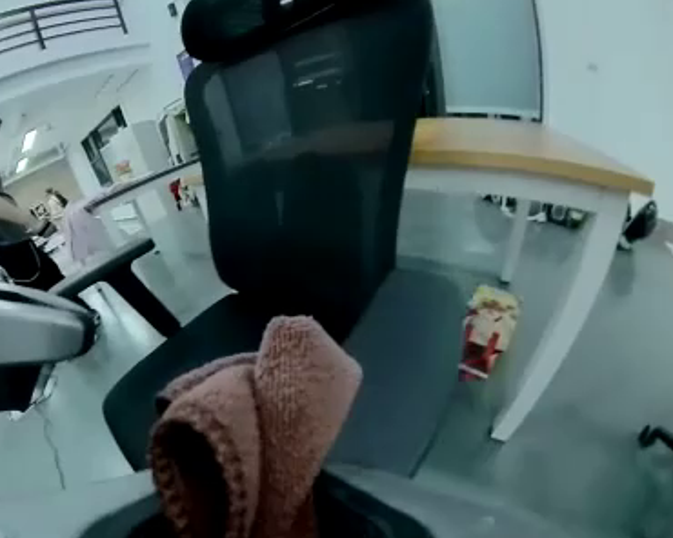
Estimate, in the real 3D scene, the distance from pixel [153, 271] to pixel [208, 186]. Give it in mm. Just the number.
1853
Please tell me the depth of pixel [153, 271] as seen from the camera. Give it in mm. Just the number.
1975
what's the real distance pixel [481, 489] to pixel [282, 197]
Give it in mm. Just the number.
894
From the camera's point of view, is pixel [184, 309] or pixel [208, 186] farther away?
pixel [184, 309]
